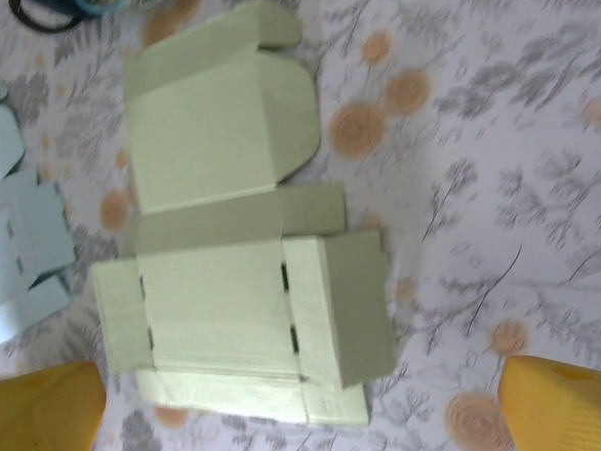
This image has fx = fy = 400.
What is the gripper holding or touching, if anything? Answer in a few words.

Nothing, it's empty

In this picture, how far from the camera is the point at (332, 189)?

284 millimetres

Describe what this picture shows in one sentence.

An unfolded pale green cardboard box lies on a floral-patterned surface between two yellow gripper fingers, with part of a pale blue cardboard piece at the left edge.

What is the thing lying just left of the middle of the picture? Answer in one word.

Box

